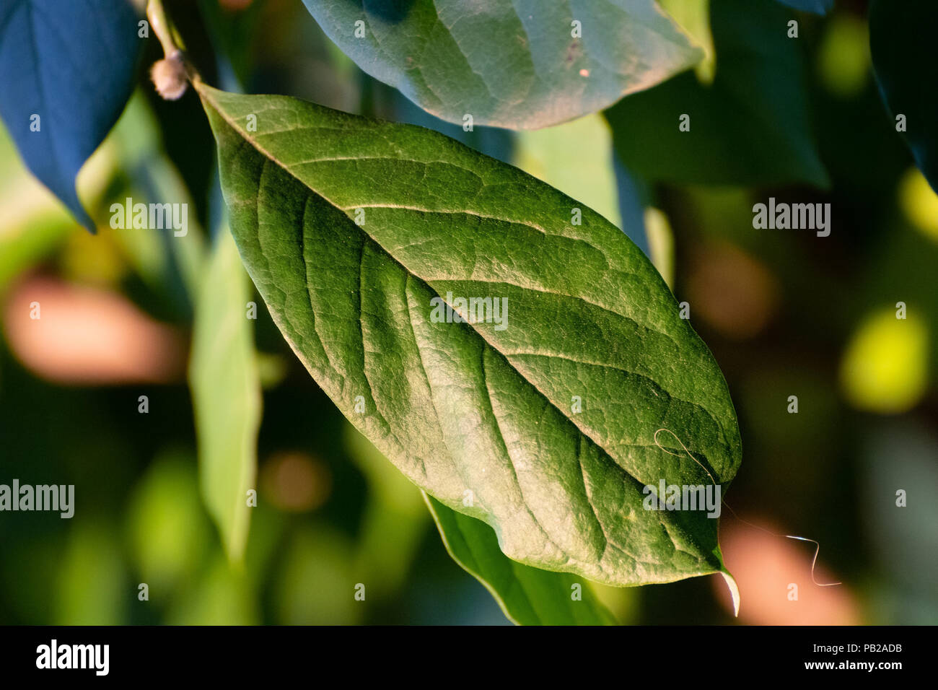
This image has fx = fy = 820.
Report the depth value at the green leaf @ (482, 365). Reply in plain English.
Roughly 14.6cm from the viewpoint.
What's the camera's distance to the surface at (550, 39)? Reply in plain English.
Its depth is about 15.0cm.
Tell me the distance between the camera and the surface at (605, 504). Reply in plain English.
Looks like 13.9cm.
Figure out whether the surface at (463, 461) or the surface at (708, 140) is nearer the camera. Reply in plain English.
The surface at (463, 461) is nearer the lens.
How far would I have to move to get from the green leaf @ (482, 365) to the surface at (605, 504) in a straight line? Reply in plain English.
It's about 3.2cm.
